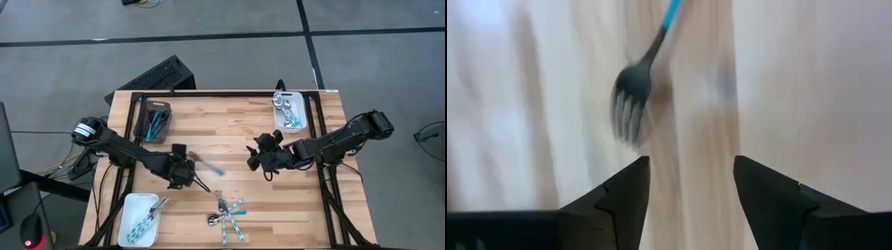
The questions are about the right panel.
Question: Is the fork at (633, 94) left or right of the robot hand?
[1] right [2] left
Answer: [2]

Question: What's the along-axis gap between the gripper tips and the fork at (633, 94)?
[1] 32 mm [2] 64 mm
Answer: [2]

